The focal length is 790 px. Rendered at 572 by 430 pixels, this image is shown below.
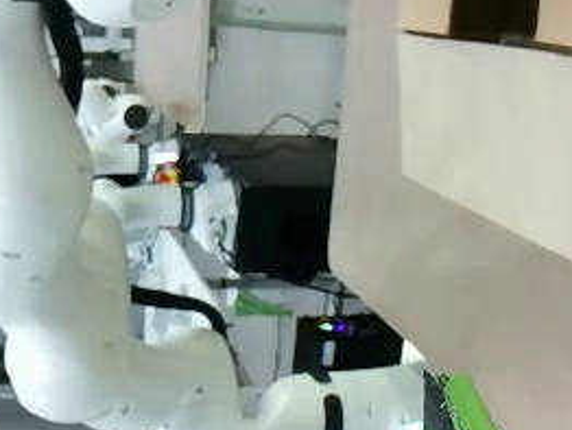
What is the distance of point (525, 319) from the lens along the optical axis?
0.67m

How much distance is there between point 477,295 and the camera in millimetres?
748

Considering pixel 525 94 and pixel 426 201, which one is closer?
pixel 525 94

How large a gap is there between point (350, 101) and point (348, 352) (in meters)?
1.32

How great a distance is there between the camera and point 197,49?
2.05 m

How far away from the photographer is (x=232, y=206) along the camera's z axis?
6.813 ft

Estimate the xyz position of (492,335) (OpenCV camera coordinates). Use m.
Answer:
(0.193, 0.109, 0.718)

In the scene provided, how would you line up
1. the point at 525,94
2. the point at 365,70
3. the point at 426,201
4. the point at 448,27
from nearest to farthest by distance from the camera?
the point at 525,94 < the point at 448,27 < the point at 426,201 < the point at 365,70

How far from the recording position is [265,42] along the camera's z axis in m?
3.70

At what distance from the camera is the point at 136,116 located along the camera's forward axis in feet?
6.61

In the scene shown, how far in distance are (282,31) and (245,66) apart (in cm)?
24.3

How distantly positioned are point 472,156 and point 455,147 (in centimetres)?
2.6

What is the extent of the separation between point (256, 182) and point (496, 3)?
152.3 cm

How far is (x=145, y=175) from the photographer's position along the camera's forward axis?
2429 mm

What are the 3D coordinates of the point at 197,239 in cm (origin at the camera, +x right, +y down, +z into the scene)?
(-24.6, 6.7, 221.8)

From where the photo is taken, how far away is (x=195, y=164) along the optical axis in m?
2.36

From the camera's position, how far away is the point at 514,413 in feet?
2.22

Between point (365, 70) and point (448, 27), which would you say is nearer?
point (448, 27)

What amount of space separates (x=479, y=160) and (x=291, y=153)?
197.5cm

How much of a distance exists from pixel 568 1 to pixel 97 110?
174.7 cm

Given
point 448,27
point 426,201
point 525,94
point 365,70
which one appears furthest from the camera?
point 365,70

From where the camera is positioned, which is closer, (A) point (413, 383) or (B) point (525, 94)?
(B) point (525, 94)

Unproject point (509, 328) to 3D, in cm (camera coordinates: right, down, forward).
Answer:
(20.2, 10.0, 69.2)
